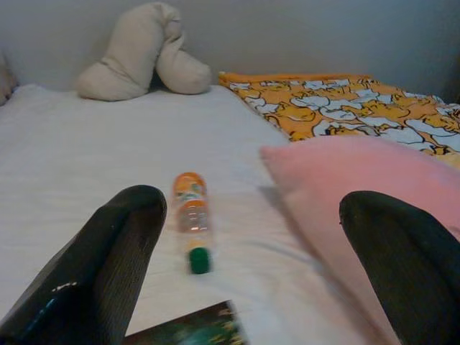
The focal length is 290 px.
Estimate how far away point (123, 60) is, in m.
0.958
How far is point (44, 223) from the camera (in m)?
0.436
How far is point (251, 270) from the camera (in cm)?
37.0
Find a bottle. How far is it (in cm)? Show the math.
Location: (190, 215)
Endpoints: (177, 224), (207, 221)
Apparent span = sqrt((207 - 177)^2 + (224 - 221)^2) = 30 px
Physical span ≈ 4.6 cm
Depth = focal length * physical span / apparent span = 290 * 4.6 / 30 = 44.5 cm
